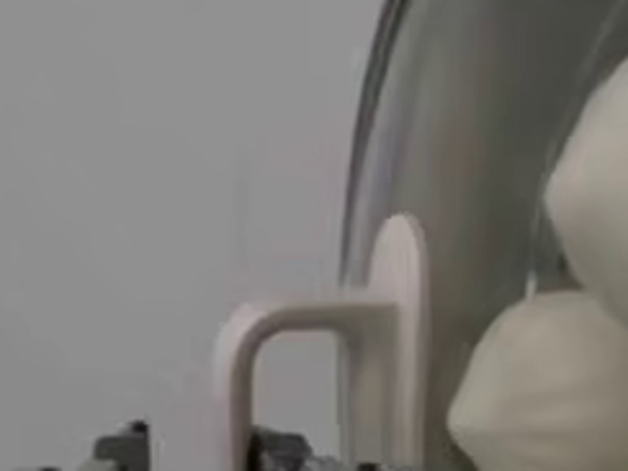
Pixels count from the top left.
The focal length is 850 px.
In the real scene, the spot at [186, 433] and the spot at [276, 238] are separated by 13 centimeters, point to point.
The spot at [523, 250] appears at a camera distance of 33 centimeters.
In the real scene, the spot at [37, 93] and the spot at [243, 168] are separated by 13 centimeters, point to point.
The camera is separated from the spot at [37, 93] by 50 centimeters.
The estimated depth of the spot at [243, 168] from the camera is 52 centimeters.
